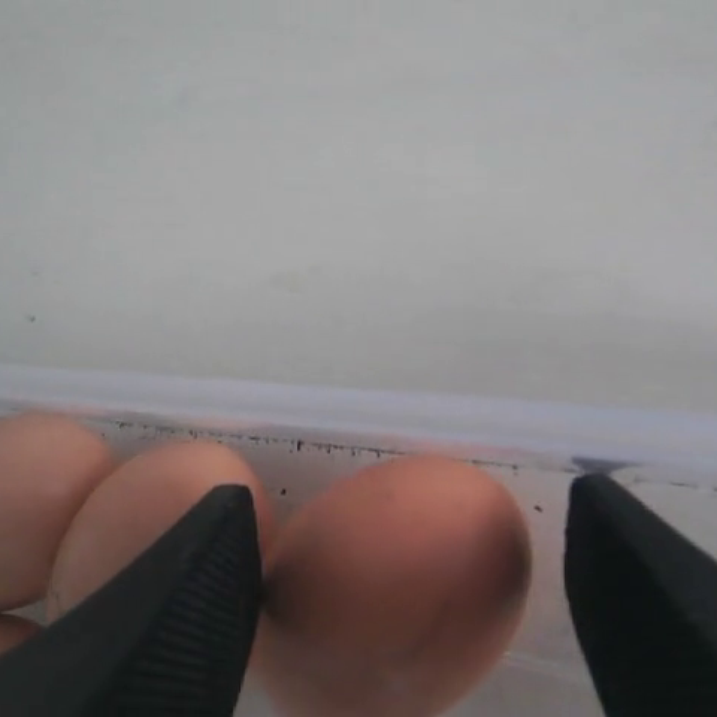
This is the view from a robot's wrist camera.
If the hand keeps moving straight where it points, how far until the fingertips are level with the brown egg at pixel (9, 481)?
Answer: 34 millimeters
